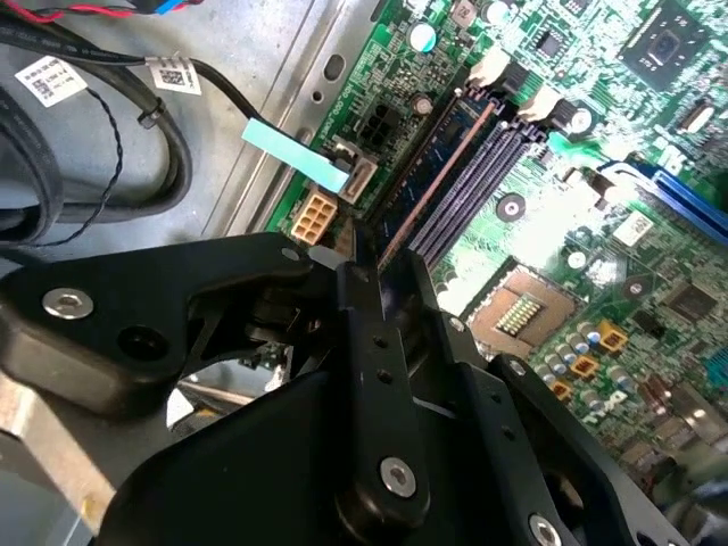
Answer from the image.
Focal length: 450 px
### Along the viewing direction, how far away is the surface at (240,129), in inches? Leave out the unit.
6.9

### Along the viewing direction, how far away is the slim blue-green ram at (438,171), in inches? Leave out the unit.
5.3

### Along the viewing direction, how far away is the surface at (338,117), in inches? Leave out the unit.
6.3

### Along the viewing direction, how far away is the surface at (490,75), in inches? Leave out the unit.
5.5

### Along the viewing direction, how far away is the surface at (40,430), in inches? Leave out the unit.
2.5

